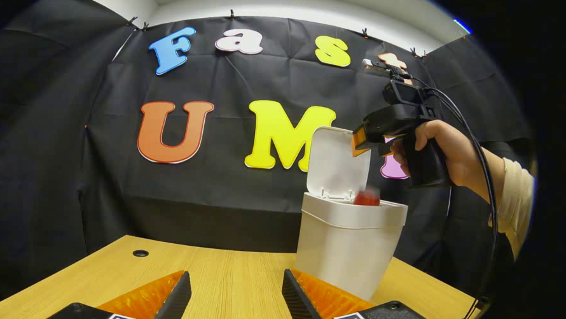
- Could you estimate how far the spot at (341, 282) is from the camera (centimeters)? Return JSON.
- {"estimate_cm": 27.6}
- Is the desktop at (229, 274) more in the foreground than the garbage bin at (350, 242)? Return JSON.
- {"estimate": false}
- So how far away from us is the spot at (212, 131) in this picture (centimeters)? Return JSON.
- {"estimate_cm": 65.6}
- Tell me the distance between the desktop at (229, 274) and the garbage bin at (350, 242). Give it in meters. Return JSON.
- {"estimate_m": 0.318}
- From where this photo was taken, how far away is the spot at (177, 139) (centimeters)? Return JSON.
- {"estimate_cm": 62.7}
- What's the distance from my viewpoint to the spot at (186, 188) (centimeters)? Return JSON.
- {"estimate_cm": 59.5}
